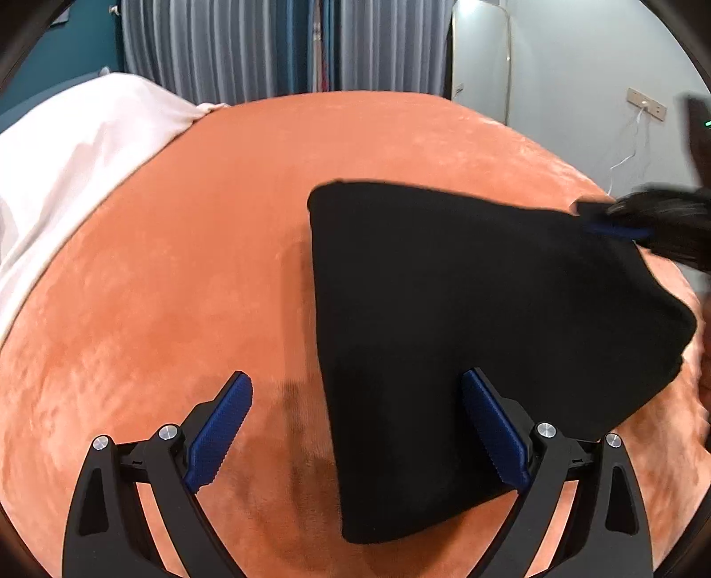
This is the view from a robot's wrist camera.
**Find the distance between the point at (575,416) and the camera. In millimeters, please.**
104 mm

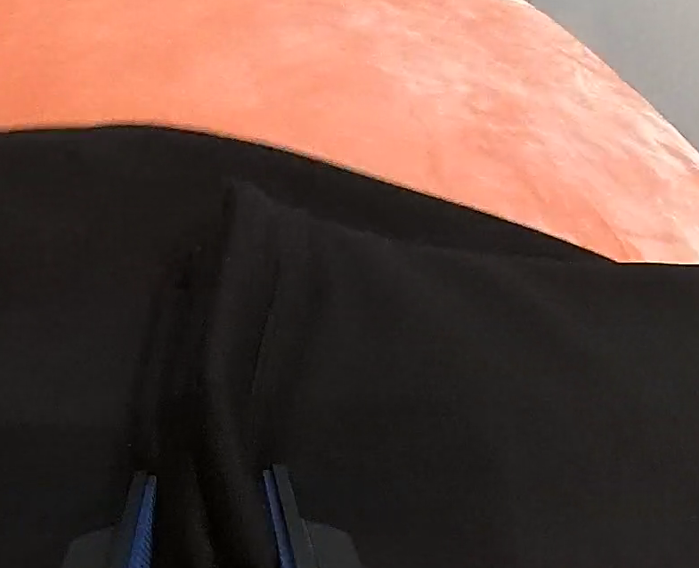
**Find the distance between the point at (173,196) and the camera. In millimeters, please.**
178 mm

